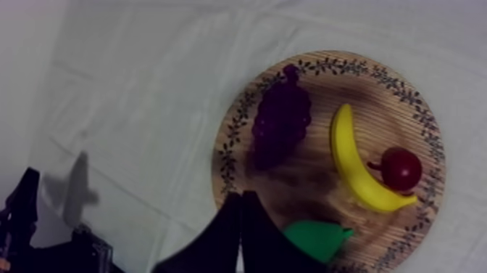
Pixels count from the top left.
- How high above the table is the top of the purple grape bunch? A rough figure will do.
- About 2 in
